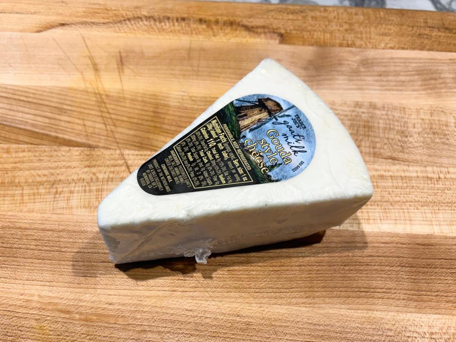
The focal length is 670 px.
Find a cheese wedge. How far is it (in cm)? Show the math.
Pixel: (240, 176)
Edges: (101, 233), (346, 133)
Span in pixels = sqrt((346 - 101)^2 + (233 - 133)^2) = 265 px
Real span ≈ 12.5 cm
Distance = focal length * real span / span in pixels = 670 * 12.5 / 265 = 31.6 cm
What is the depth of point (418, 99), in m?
0.373
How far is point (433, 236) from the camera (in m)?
0.338
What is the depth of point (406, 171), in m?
0.353
